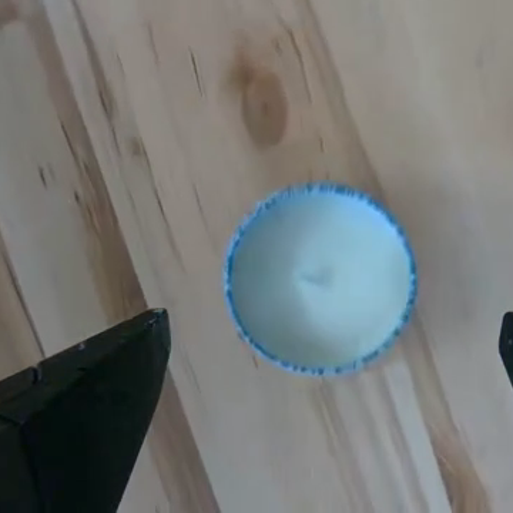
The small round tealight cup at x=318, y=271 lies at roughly 0.149m from the camera.
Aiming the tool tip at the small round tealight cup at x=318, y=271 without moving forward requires 0.003m to the left and 0.001m up.
